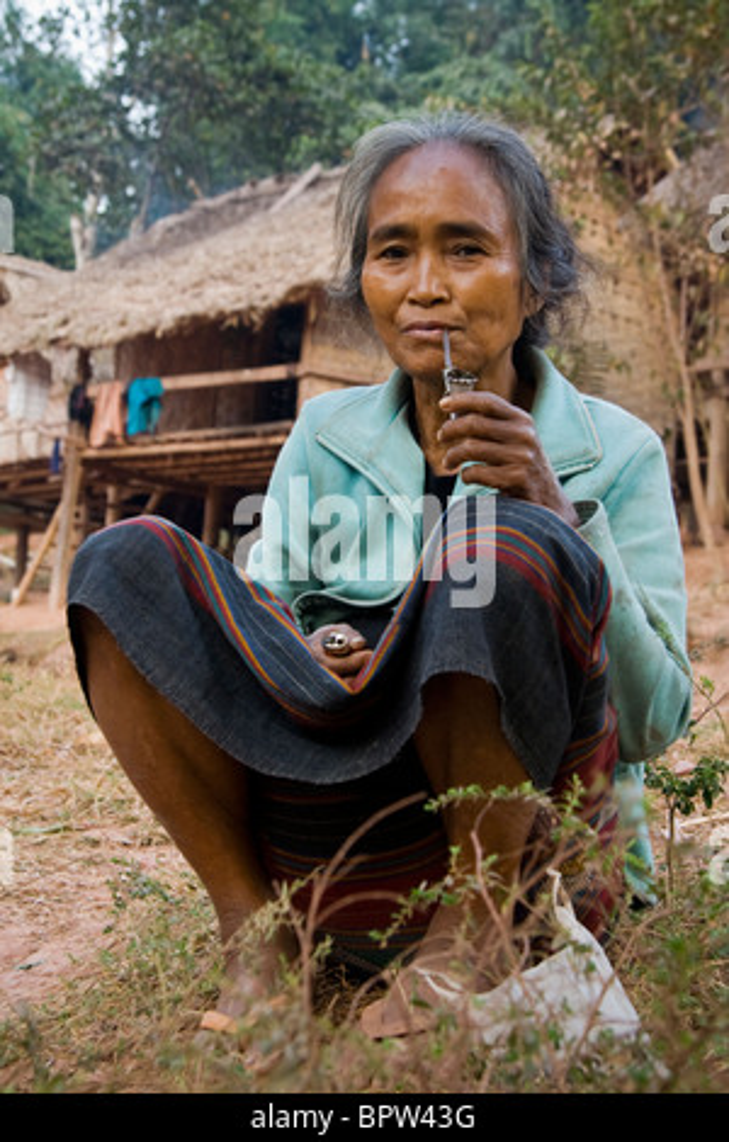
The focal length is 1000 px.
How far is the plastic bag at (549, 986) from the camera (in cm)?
131.2
